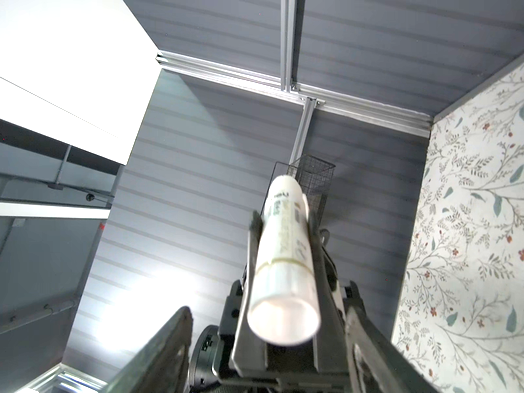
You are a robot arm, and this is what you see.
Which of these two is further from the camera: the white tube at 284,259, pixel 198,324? Pixel 198,324.
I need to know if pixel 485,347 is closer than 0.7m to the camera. Yes.
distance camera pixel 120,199 Approx. 0.768m.
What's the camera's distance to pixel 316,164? Approx. 0.695m.
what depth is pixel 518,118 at Approx. 0.370m.
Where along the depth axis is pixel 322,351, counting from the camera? Approx. 0.106m.
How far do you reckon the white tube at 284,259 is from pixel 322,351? Approx. 0.054m.
